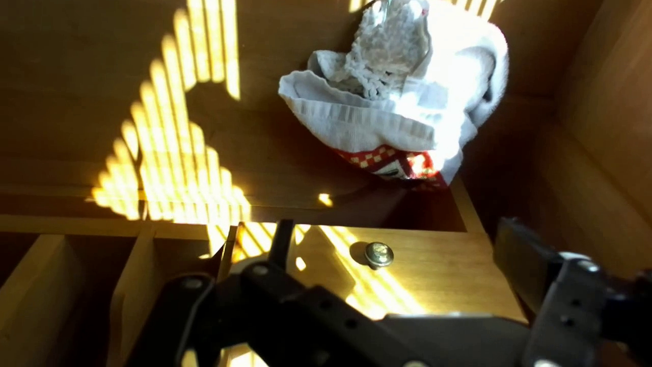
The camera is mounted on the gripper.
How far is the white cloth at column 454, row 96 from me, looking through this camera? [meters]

0.321m

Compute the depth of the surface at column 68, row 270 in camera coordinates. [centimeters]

29.9cm

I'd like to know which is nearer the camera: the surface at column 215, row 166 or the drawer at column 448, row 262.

the drawer at column 448, row 262

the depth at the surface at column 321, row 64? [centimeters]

34.1cm

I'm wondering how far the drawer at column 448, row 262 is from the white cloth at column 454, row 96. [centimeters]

14.0cm

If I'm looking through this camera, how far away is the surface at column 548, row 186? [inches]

16.1in

